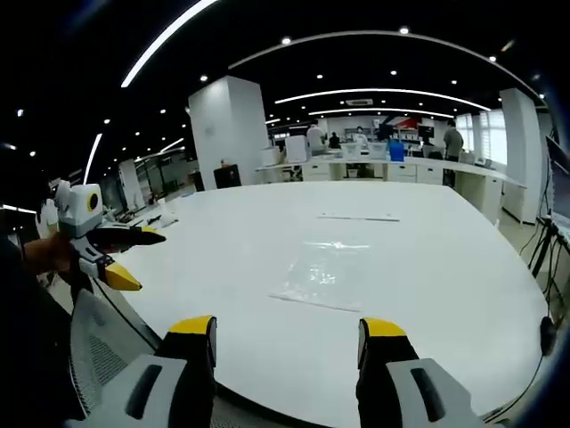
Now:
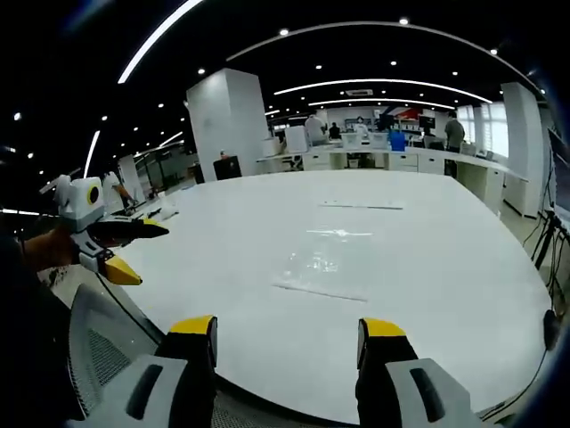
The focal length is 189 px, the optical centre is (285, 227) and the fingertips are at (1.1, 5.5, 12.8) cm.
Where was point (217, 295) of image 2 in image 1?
[215, 305]
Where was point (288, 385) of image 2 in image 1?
[284, 393]
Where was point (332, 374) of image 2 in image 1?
[328, 382]
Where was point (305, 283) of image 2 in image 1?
[302, 294]
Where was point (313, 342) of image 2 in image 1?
[310, 352]
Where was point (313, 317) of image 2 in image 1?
[309, 328]
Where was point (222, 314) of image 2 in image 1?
[221, 317]
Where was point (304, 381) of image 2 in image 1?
[300, 389]
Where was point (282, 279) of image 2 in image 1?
[280, 290]
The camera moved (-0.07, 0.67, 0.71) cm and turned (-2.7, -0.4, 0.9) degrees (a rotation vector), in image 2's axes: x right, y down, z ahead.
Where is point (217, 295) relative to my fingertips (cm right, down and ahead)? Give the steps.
In image 1: (215, 305)
Lens distortion: too large to triangulate
Estimated depth ≈ 33.0 cm
Right of the camera ≈ -13.1 cm
Down from the camera ≈ 13.2 cm
From the fingertips = (right, down, depth) - fingertips = (-13.1, 13.2, 33.0) - (1.1, 5.5, 12.8) = (-14.2, 7.7, 20.2) cm
Between the fingers? no
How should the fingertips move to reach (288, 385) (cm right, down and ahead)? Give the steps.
In image 1: (284, 393)
Lens distortion: too large to triangulate
Estimated depth ≈ 16.7 cm
Right of the camera ≈ 0.3 cm
Down from the camera ≈ 19.1 cm
From the fingertips = (right, down, depth) - fingertips = (0.3, 19.1, 16.7) - (1.1, 5.5, 12.8) = (-0.8, 13.6, 3.9) cm
Between the fingers? no
